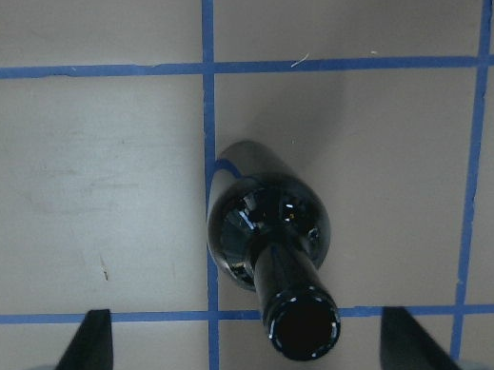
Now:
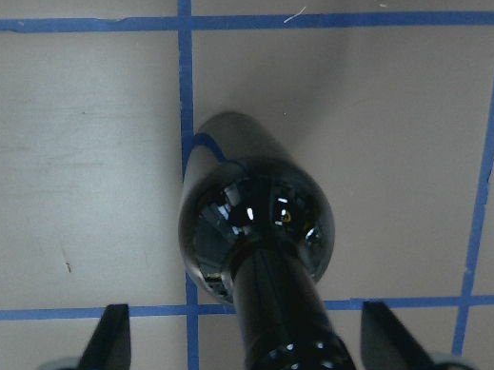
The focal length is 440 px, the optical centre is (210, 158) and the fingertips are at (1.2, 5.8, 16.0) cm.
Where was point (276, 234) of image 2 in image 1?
[284, 227]
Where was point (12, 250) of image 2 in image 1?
[58, 260]
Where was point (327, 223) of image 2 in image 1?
[325, 227]
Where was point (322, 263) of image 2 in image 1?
[320, 256]
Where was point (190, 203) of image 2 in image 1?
[217, 210]
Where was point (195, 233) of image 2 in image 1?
[222, 233]
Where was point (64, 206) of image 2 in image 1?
[104, 222]
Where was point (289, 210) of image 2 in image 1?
[295, 214]
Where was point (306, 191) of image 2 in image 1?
[308, 200]
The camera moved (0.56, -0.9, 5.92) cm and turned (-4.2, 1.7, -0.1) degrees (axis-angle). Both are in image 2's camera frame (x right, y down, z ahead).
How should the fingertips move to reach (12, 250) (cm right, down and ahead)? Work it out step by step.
Same point in image 1: (58, 260)
Lens distortion: small
Corrected for the turn = (58, 260) rotated by (4.2, -1.7, 0.1) degrees = (45, 227)
Disparity in x = 45 - 12 = 33 px
Pixels from centre = 45 - 210 = -165 px
Depth = (focal length * move right - pixels from centre * move ahead) / disparity = (440 * 0.56 - (-165) * 5.92) / 33 = (246.4 - (-976.8)) / 33 = 1223.2 / 33 = 37.1 cm
Right of the camera = (x - centre x) * depth / focal length = (12 - 210) * 37.1 / 440 = -16.7 cm
Down from the camera = (y - centre y) * depth / focal length = (250 - 158) * 37.1 / 440 = 7.8 cm
From the fingertips = (right, down, depth) - fingertips = (-16.7, 7.8, 37.1) - (1.2, 5.8, 16.0) = (-17.9, 2.0, 21.1) cm
If I closed now, would that point be between the fingertips? no
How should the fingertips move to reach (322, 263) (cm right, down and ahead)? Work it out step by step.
Same point in image 1: (320, 256)
Lens distortion: small
Corrected for the turn = (320, 256) rotated by (4.2, -1.7, 0.1) degrees = (305, 222)
Disparity in y = 222 - 263 = -41 px
Pixels from centre = 222 - 158 = 64 px
Depth = (focal length * move down - pixels from centre * move ahead) / disparity = (440 * (-0.9) - 64 * 5.92) / (-41) = (-396 - 378.88) / (-41) = -774.88 / (-41) = 18.9 cm
Right of the camera = (x - centre x) * depth / focal length = (322 - 210) * 18.9 / 440 = 4.8 cm
Down from the camera = (y - centre y) * depth / focal length = (263 - 158) * 18.9 / 440 = 4.5 cm
From the fingertips = (right, down, depth) - fingertips = (4.8, 4.5, 18.9) - (1.2, 5.8, 16.0) = (3.6, -1.3, 2.9) cm
If I closed now, would that point be between the fingertips? no
